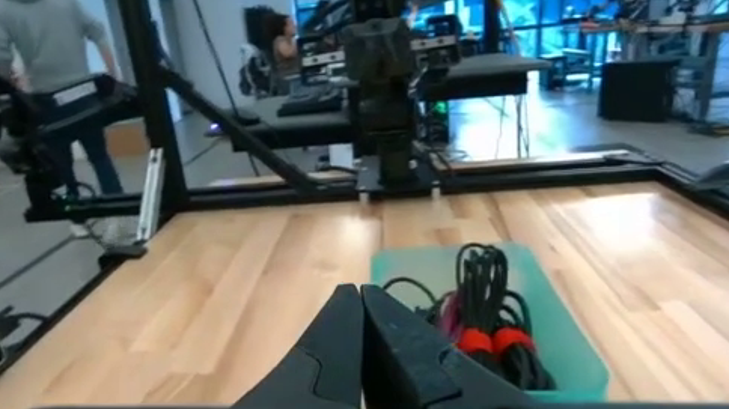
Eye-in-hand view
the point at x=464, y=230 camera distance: 0.6 metres
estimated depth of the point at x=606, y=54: 5.2 metres
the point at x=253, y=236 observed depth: 0.7 metres
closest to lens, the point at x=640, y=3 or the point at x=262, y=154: the point at x=262, y=154
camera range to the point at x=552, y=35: 5.2 metres
